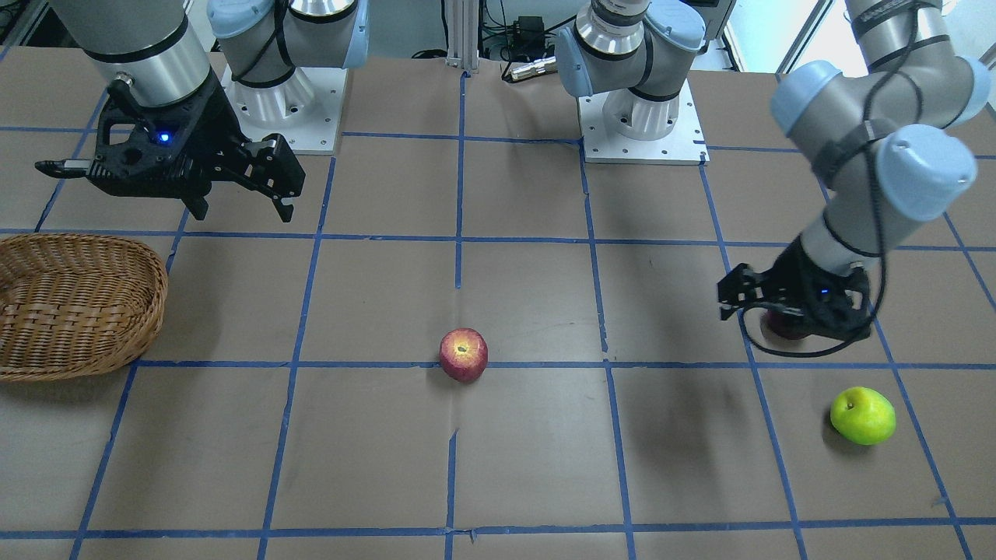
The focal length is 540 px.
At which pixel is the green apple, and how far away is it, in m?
(863, 415), 0.768 m
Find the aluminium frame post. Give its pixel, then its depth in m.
(461, 16), 1.090 m
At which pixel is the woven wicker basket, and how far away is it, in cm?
(71, 306), 85.4 cm
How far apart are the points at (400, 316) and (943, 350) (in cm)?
90.5
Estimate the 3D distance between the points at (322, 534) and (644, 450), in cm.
46.5
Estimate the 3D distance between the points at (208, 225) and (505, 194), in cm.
53.4
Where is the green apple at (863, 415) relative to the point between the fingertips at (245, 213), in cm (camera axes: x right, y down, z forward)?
78.6, 26.2, 19.1
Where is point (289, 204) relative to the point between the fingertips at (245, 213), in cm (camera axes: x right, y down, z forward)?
5.6, -0.6, -2.5
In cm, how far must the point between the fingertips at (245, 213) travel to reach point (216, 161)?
9.5
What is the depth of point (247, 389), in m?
0.818
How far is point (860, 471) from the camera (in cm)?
79.9
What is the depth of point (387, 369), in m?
0.843
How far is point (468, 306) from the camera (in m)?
0.905
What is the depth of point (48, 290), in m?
0.864
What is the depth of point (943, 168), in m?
0.447
